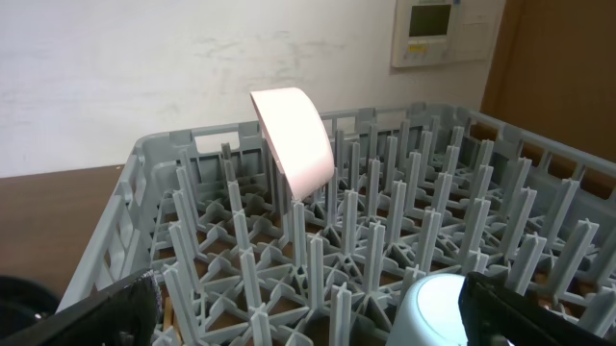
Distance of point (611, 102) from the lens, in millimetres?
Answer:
roughly 494 millimetres
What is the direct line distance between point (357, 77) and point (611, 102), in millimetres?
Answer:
roughly 412 millimetres
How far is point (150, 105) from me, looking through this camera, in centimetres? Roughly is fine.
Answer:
roughly 55 centimetres
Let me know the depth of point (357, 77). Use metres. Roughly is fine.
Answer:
roughly 0.62 metres
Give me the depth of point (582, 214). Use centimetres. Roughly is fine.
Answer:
roughly 34 centimetres
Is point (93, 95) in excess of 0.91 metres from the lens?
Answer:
no
